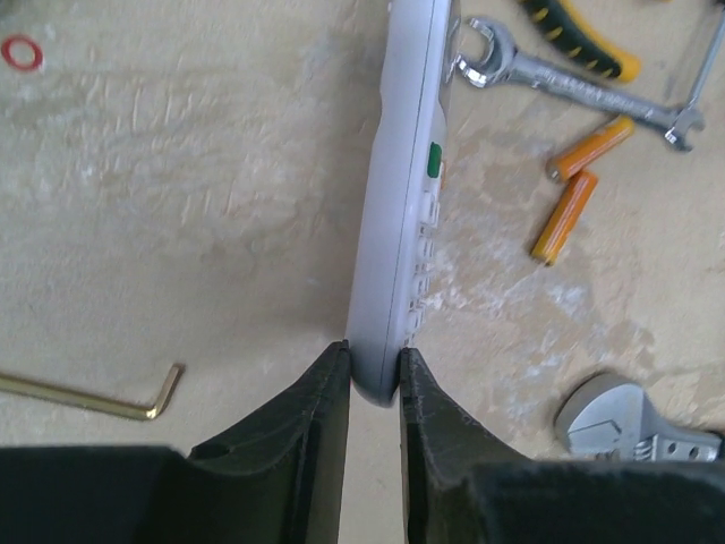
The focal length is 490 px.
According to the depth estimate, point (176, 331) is 0.17 m from the camera.
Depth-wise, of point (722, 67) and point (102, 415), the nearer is point (102, 415).
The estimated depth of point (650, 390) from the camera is 0.25 m.
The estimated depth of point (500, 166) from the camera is 0.20 m.
